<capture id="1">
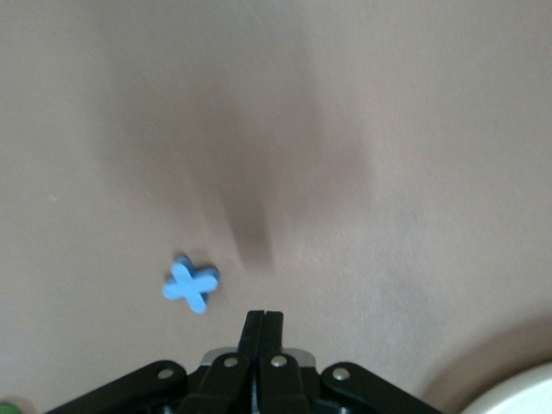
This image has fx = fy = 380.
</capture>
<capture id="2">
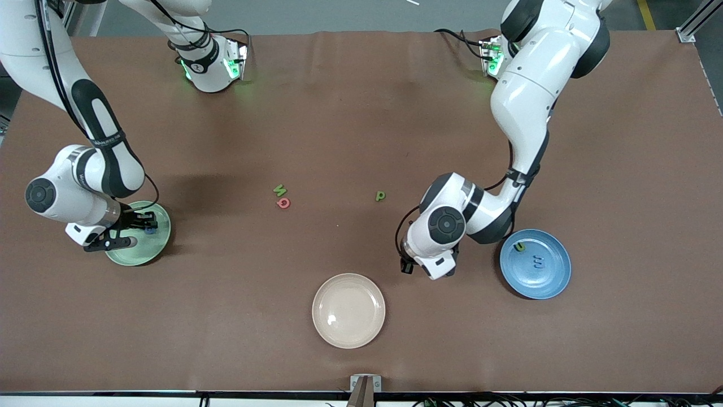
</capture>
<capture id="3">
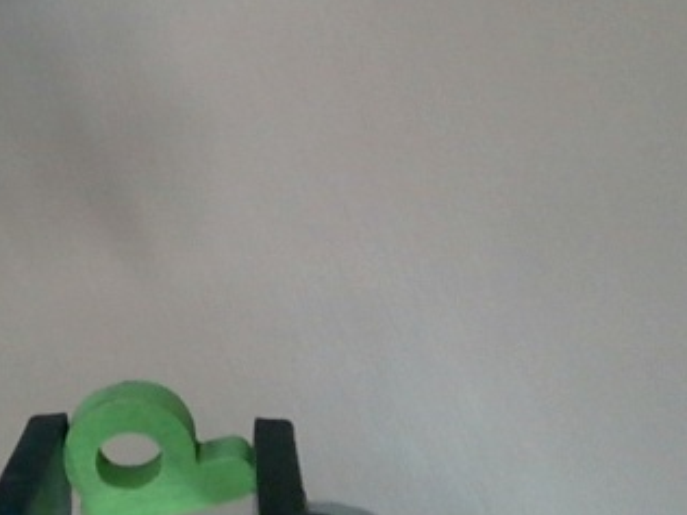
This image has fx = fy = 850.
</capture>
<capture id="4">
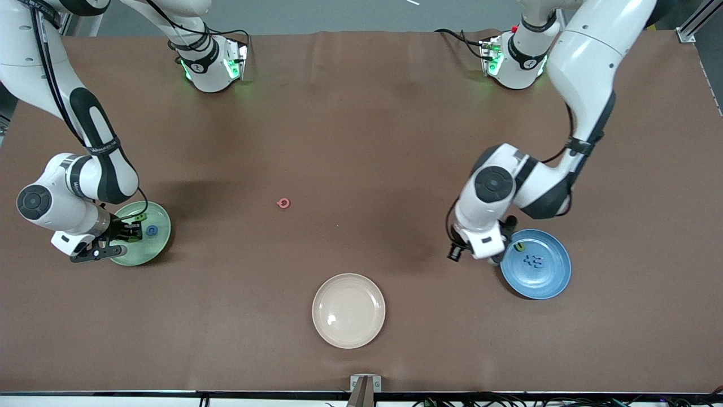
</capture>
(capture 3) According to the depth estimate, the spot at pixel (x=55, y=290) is 23.4 cm from the camera.
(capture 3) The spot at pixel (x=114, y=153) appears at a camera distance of 23.1 cm.
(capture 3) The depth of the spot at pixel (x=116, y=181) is 23.2 cm.
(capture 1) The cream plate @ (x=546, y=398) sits 19.5 cm from the camera.
